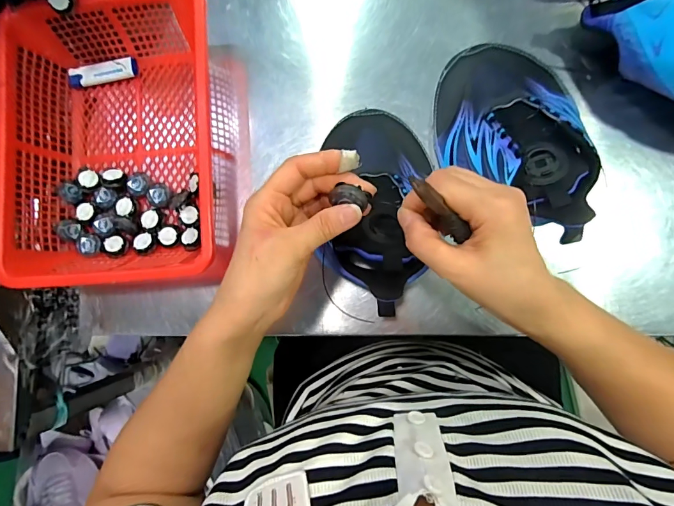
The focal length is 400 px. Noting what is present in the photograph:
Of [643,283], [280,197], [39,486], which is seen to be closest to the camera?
[280,197]

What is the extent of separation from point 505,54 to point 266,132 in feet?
0.93

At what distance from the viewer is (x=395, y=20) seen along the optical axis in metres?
0.46

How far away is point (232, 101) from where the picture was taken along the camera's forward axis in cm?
50.2

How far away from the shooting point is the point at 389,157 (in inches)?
16.98

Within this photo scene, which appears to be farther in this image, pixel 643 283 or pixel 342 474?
pixel 643 283

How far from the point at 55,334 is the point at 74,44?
0.35 meters

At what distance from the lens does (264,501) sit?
229 millimetres

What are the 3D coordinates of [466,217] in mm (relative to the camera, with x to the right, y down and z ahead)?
(82, -22, 254)

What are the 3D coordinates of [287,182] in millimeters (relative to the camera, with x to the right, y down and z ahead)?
(-36, -51, 287)

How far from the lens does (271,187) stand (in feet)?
0.93

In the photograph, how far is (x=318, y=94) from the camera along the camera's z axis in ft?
1.53

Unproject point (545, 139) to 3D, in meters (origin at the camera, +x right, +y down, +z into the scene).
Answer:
(0.196, -0.107, 0.377)

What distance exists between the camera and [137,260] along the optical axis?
44.4 cm

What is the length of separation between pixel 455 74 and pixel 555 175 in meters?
0.16

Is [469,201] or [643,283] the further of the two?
[643,283]

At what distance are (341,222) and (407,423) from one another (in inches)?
5.58

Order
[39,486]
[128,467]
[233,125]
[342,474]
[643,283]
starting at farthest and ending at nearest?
[39,486] > [233,125] > [643,283] > [128,467] > [342,474]

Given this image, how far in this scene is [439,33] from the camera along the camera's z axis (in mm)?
451

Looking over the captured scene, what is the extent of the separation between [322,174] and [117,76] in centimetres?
34.3

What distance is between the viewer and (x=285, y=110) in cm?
47.2

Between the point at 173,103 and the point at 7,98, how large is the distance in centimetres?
16.5

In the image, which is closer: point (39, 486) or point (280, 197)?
point (280, 197)
